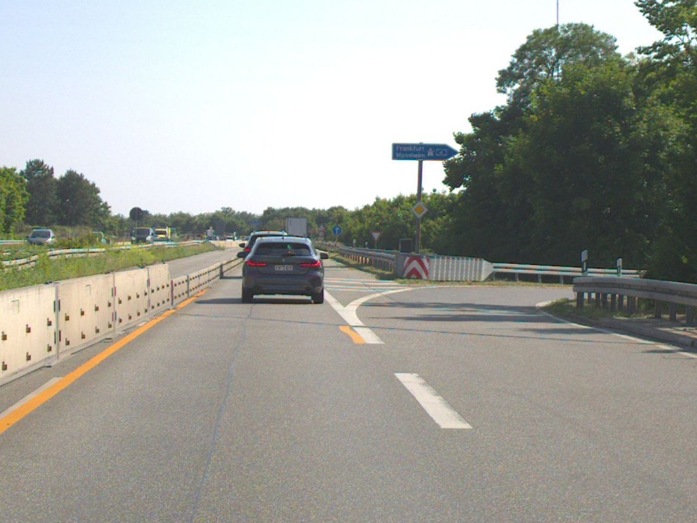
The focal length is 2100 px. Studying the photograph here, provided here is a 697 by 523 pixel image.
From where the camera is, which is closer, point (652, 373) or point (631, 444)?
point (631, 444)

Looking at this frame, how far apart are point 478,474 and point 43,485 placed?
106 inches

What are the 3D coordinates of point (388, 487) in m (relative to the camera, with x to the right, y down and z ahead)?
(0.24, 1.31, 12.28)

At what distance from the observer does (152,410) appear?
56.7ft

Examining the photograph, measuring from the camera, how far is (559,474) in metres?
13.1

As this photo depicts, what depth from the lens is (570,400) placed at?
18.6 m

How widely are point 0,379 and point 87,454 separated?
416cm

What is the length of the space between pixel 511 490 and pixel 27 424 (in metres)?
4.95

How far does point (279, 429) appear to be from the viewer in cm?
1567

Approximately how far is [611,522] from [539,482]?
1.71 m

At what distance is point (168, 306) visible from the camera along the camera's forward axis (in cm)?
3545

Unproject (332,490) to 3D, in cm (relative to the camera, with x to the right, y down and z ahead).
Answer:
(-9, 131, 1207)

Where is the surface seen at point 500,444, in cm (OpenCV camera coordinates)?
(107, 128, 1482)

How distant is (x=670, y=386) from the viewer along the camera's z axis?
66.4 ft

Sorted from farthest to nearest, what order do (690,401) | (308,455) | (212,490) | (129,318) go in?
(129,318)
(690,401)
(308,455)
(212,490)

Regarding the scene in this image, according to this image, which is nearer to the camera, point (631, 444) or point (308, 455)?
point (308, 455)

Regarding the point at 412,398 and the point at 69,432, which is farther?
the point at 412,398

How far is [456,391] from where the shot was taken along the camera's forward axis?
1949 cm

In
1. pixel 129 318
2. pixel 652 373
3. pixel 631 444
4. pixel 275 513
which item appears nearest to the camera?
pixel 275 513

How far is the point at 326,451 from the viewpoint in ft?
46.7

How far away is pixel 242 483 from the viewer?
12415mm

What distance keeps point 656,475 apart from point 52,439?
4.35 metres

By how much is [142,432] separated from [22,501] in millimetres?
3866
